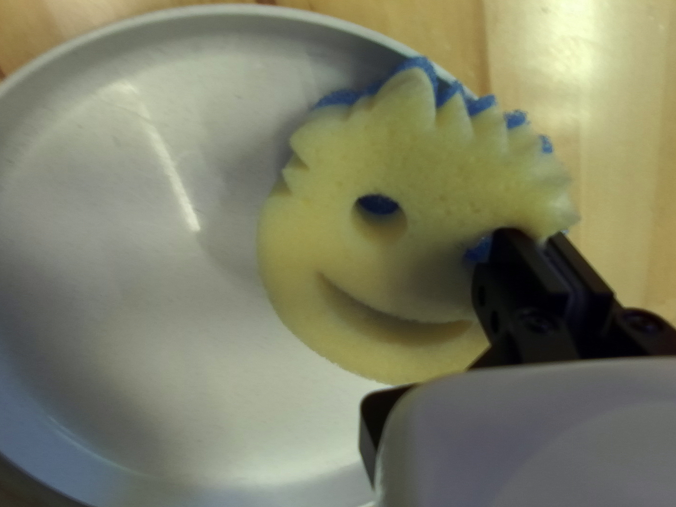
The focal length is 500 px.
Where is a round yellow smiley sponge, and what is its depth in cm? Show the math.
Pixel: (380, 281)
Edge pixels: (312, 349), (492, 97)
Size in pixels = sqrt((492 - 312)^2 + (349 - 97)^2) = 310 px
Physical size ≈ 10.1 cm
Depth = focal length * physical size / size in pixels = 500 * 10.1 / 310 = 16.3 cm
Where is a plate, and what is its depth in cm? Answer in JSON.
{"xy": [89, 272], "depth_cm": 20.3}
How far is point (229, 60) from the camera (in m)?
0.170
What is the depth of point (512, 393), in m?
0.074
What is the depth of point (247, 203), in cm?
19.8
